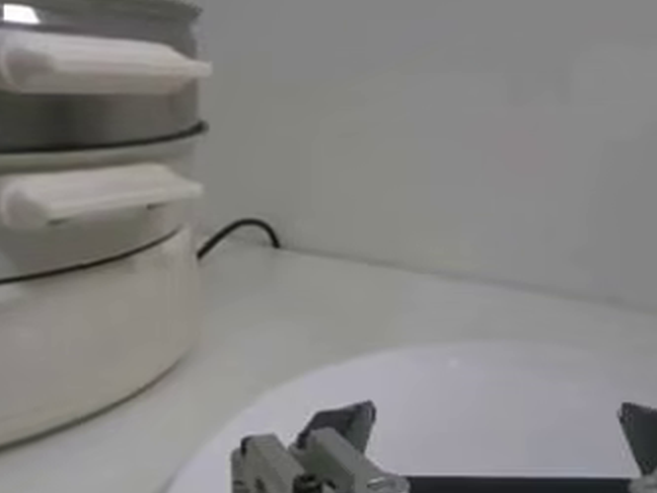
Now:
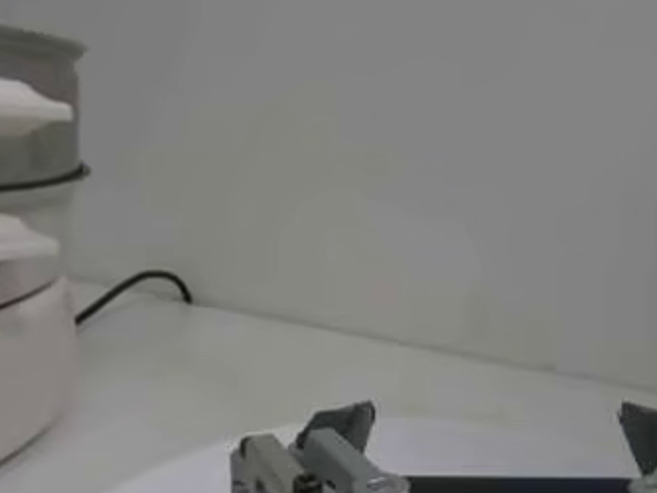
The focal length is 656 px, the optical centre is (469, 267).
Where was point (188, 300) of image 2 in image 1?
[276, 246]
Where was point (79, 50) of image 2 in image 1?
[197, 13]
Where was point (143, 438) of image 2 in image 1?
[264, 364]
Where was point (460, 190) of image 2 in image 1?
[533, 134]
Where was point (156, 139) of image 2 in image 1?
[243, 95]
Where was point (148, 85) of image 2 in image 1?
[233, 44]
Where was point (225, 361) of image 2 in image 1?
[322, 299]
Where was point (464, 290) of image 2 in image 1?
[538, 230]
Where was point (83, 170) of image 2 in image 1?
[203, 125]
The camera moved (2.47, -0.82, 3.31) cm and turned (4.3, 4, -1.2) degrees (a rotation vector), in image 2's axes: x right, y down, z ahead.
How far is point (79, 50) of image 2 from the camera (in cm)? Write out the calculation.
Match in image 1: (197, 13)
Lens distortion: small
Without the rotation = (197, 13) rotated by (-4.3, -4, 1.2) degrees = (155, 55)
Parallax in x = 155 − 79 = 76 px
Pixels from centre = 155 − 469 = -314 px
Depth = (focal length × move right − pixels from centre × move ahead) ÷ parallax = (656 × 2.47 − (-314) × 3.31) ÷ 76 = (1620.32 − (-1039.34)) ÷ 76 = 2659.66 ÷ 76 = 35.0 cm
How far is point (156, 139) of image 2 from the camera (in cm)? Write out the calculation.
Match in image 1: (243, 95)
Lens distortion: small
Without the rotation = (243, 95) rotated by (-4.3, -4, 1.2) degrees = (198, 138)
Parallax in x = 198 − 156 = 42 px
Pixels from centre = 198 − 469 = -271 px
Depth = (focal length × move right − pixels from centre × move ahead) ÷ parallax = (656 × 2.47 − (-271) × 3.31) ÷ 42 = (1620.32 − (-897.01)) ÷ 42 = 2517.33 ÷ 42 = 59.9 cm
